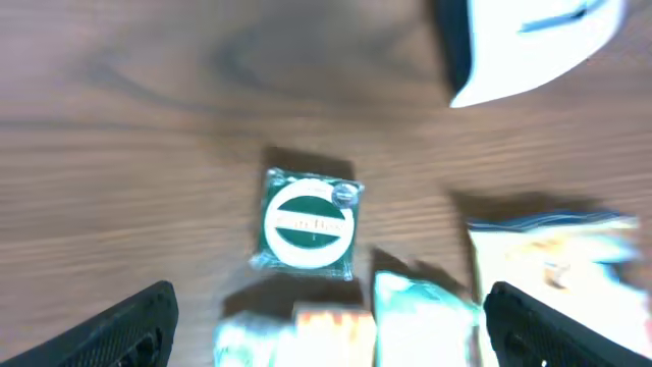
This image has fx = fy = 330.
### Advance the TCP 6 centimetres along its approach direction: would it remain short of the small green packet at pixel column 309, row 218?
Yes.

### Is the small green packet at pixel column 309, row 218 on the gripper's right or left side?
left

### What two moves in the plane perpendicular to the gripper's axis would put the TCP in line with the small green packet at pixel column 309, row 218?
1.2 centimetres to the left, 4.2 centimetres down.

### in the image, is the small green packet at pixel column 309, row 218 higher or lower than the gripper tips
Higher.

